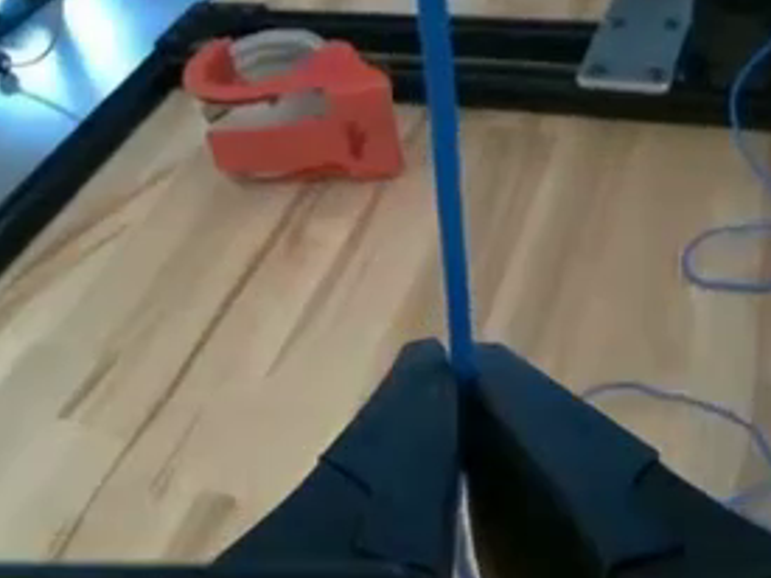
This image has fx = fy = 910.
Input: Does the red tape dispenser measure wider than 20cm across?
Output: no
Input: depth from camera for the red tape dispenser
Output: roughly 48.7cm
